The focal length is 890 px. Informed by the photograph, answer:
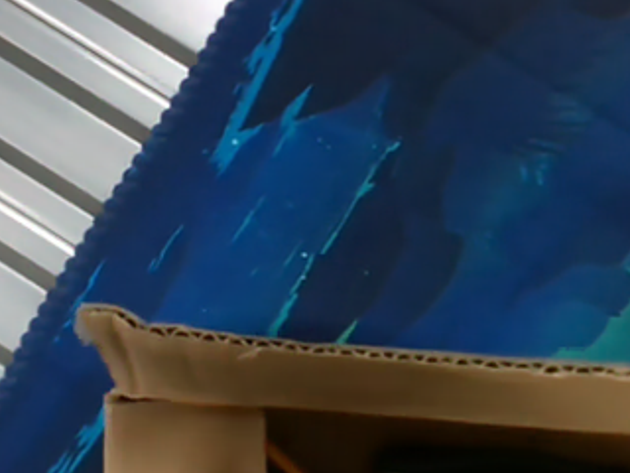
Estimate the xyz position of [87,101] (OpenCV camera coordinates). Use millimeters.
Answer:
(-119, -71, 461)

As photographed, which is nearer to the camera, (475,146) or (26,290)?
(475,146)

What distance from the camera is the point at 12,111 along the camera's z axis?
458 millimetres

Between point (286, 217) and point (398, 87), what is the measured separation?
0.263ft

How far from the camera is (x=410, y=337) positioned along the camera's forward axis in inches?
16.92

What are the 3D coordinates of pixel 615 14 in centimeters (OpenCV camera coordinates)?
(13.6, -10.0, 42.5)

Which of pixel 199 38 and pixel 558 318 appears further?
pixel 199 38

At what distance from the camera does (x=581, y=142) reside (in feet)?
1.41

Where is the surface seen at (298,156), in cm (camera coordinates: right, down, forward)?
(-0.8, -3.8, 42.7)

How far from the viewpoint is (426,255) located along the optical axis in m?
0.43

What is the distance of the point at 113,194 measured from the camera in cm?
44.7

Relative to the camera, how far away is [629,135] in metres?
0.43

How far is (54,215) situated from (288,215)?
5.06 inches

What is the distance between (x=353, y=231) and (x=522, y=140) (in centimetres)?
8.9

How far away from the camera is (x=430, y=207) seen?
0.43m

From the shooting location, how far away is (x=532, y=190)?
0.43m

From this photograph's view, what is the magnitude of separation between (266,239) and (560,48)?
16.1 centimetres

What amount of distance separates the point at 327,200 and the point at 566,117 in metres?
0.12

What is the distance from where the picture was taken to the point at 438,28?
1.400 ft

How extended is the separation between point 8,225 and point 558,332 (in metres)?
0.28
